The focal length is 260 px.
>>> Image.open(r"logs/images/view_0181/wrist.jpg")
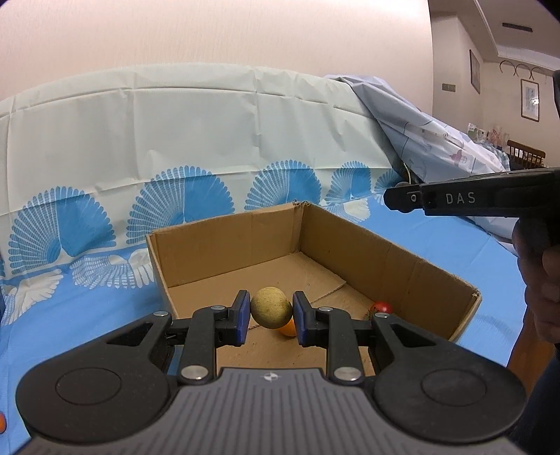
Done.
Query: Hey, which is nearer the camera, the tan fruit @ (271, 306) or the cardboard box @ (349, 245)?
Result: The tan fruit is nearer.
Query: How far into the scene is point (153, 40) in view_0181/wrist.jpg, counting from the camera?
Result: Its depth is about 532 mm.
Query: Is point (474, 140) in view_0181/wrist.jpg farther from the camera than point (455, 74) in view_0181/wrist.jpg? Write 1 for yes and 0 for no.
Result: 1
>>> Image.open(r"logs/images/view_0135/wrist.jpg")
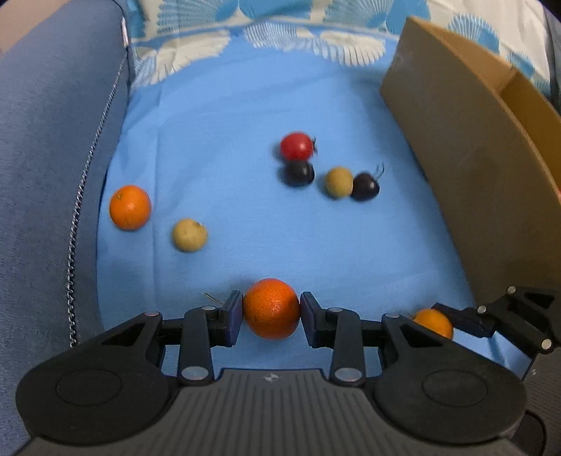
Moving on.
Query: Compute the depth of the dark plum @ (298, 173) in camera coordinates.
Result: Around 228 mm.
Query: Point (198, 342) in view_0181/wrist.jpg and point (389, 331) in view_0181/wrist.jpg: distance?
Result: Best guess: 64 mm.
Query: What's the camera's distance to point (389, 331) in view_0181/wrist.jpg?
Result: About 80 mm from the camera.
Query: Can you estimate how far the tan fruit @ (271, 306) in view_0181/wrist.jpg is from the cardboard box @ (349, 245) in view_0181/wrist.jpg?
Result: Best guess: 292 mm.
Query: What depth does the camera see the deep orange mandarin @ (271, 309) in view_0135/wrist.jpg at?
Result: The camera is 137 mm from the deep orange mandarin @ (271, 309) in view_0135/wrist.jpg.
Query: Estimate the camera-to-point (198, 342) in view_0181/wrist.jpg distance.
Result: It's 75 mm away.
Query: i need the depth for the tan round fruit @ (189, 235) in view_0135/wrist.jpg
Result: Close to 191 mm.
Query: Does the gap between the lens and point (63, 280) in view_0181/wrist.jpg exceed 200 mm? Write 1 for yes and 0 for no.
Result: 1
